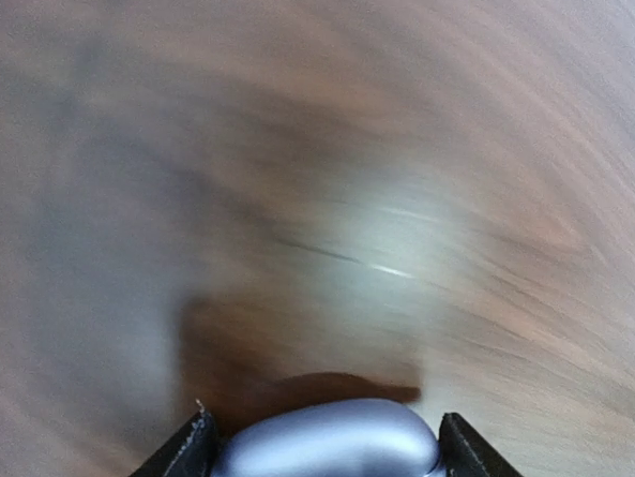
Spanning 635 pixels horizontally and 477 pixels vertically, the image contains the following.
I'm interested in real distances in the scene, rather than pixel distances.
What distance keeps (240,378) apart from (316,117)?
7.6cm

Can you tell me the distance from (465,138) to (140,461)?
146 mm

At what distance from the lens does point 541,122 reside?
103 mm

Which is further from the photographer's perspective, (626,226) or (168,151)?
(626,226)

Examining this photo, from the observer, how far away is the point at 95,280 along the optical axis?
3.51 inches

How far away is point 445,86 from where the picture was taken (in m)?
0.098

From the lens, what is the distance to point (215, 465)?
72 millimetres

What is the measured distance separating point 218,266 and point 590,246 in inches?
5.11

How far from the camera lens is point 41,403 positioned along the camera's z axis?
0.288 ft

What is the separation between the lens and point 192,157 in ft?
0.298

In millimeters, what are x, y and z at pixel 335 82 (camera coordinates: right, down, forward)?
(5, -44, 94)

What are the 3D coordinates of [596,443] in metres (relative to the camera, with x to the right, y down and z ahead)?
(0.135, 0.098, 0.118)

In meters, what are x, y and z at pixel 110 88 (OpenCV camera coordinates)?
(-0.060, -0.044, 0.087)

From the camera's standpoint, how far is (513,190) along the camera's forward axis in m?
0.103

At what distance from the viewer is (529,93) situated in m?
0.102

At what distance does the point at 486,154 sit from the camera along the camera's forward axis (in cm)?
10.1

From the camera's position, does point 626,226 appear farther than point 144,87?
Yes

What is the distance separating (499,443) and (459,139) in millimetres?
110

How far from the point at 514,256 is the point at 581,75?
0.081 metres

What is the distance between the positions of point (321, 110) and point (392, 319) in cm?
6.2

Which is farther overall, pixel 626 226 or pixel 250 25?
pixel 626 226
